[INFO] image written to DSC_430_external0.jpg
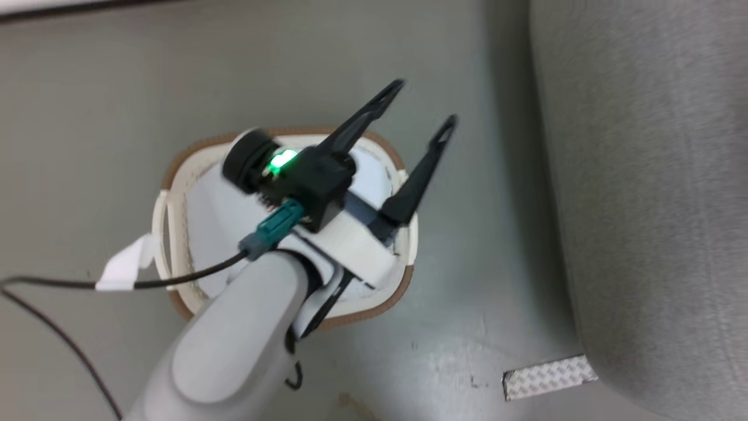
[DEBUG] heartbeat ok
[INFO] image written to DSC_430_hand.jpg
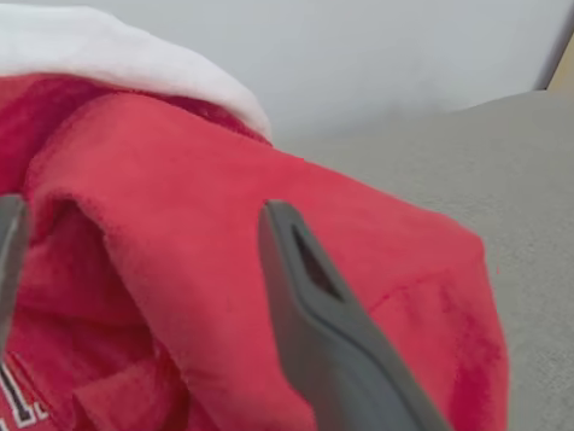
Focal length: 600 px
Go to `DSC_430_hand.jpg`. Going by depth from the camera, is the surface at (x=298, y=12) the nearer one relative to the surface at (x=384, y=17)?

Yes.

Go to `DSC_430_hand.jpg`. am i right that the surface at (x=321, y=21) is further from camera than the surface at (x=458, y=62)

No.

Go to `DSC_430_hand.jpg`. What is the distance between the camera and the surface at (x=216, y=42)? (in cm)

50.5 cm.

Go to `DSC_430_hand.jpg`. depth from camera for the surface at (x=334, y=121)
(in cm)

69.8 cm.

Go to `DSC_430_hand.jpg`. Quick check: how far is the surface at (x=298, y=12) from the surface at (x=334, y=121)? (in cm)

16.5 cm.

